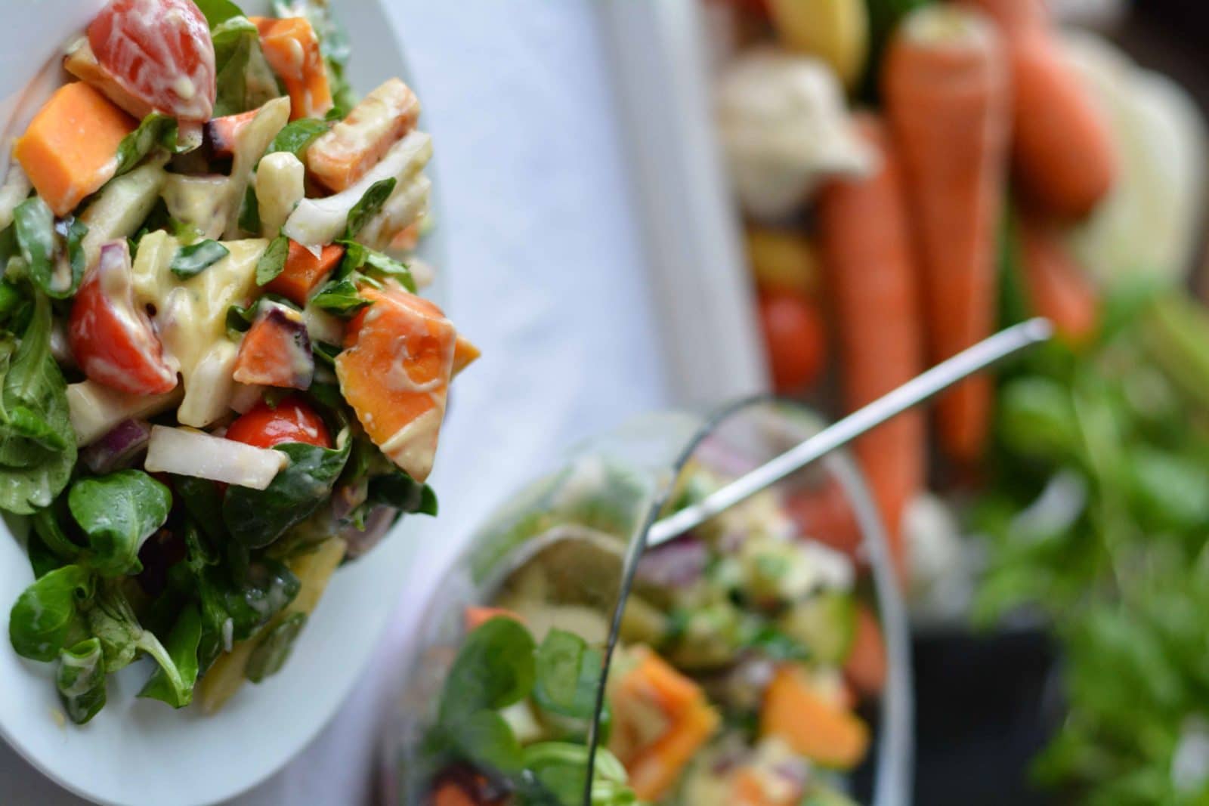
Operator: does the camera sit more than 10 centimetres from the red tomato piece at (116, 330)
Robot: Yes.
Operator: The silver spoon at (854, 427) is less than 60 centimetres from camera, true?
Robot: Yes.
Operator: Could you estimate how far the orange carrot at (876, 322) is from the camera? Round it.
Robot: 58 centimetres.
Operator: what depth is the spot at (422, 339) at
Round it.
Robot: 28 centimetres.
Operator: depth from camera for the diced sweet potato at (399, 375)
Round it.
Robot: 28 centimetres.
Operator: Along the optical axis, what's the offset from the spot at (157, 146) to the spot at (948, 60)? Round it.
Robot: 27 centimetres.
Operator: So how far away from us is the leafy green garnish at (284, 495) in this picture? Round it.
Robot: 27 centimetres.
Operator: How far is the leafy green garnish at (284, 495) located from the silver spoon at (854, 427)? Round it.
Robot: 17 centimetres.
